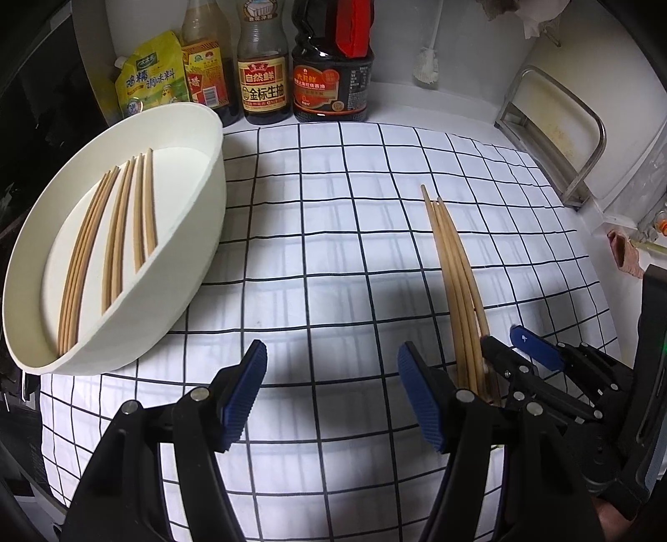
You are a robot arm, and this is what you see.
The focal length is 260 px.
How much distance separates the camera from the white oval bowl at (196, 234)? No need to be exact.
~0.13 meters

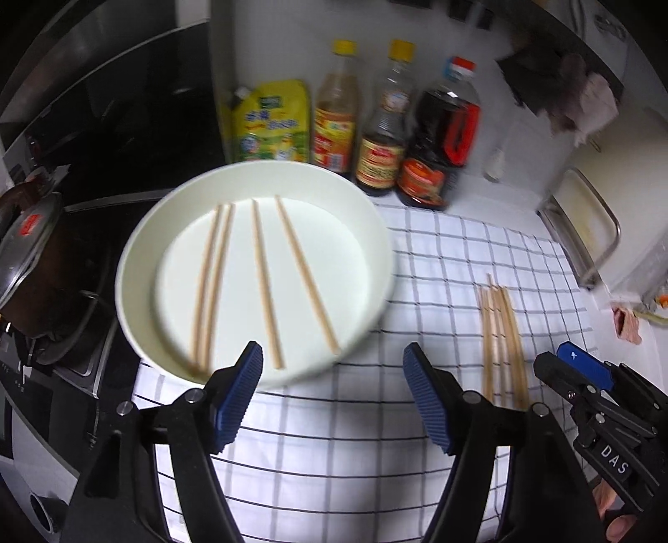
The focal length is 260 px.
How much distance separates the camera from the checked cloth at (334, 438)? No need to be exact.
~0.21 meters

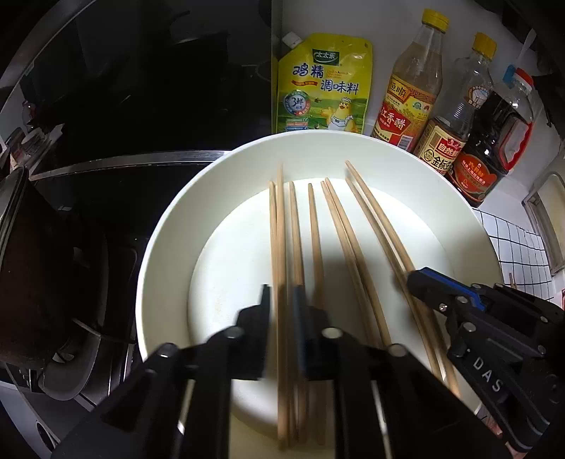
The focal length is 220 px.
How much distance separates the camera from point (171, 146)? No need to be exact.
~0.27 meters

